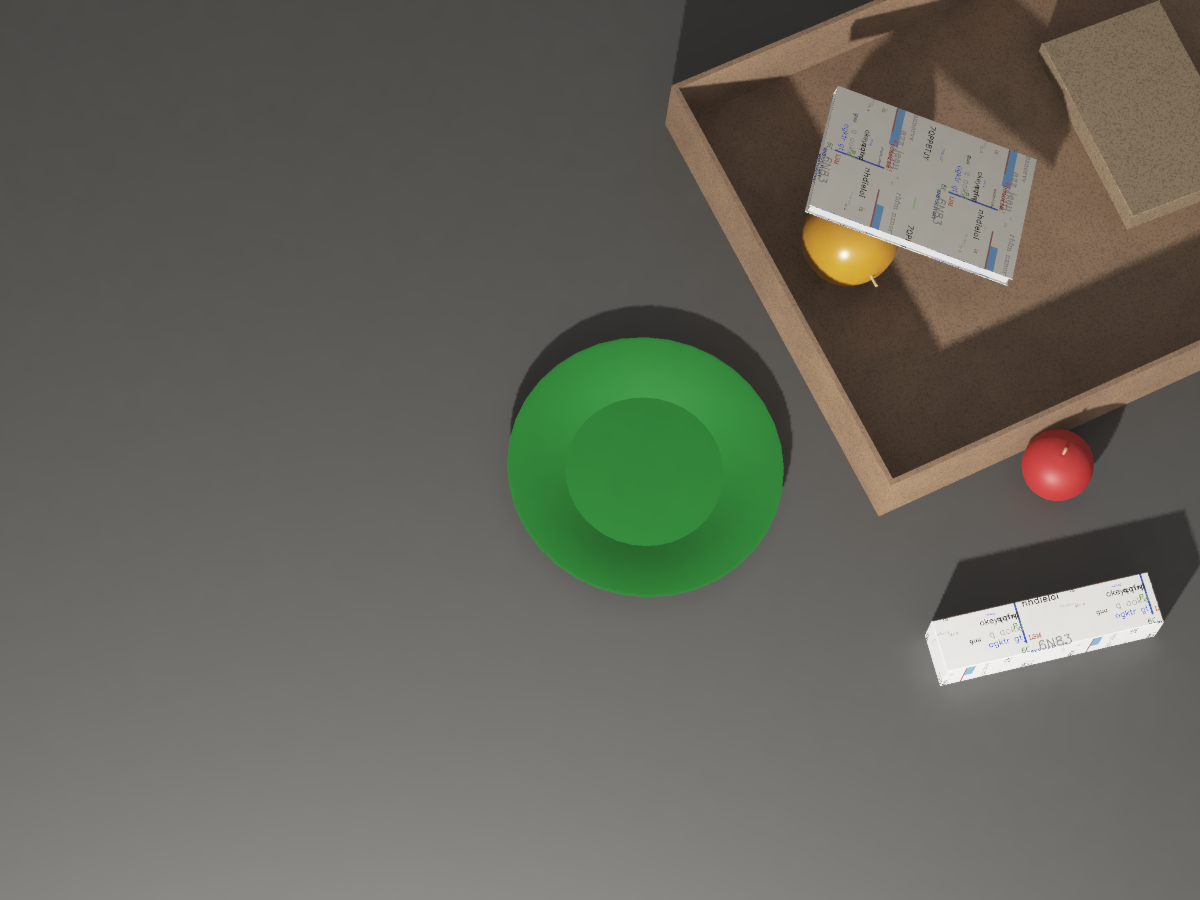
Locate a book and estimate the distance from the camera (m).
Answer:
(921, 185), 3.014 m

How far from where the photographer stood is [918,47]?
3.150m

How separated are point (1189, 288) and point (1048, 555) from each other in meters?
0.279

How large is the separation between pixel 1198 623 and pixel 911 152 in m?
0.463

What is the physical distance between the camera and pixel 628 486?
9.800ft

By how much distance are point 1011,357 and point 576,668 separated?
0.466 metres

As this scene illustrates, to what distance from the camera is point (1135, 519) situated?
300.7 centimetres

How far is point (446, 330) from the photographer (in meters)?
3.032

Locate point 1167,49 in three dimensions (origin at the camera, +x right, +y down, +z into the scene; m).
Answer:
(0.497, -0.351, 3.133)

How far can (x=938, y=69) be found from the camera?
123.74 inches

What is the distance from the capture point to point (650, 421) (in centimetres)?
300.9

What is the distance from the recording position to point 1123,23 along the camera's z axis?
313.9 cm

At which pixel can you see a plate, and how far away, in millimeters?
(645, 467), 2994 millimeters

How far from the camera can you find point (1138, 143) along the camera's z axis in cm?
309.8

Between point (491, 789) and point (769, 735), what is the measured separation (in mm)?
232

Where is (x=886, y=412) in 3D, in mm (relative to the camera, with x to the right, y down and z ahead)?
(242, -32, 3025)
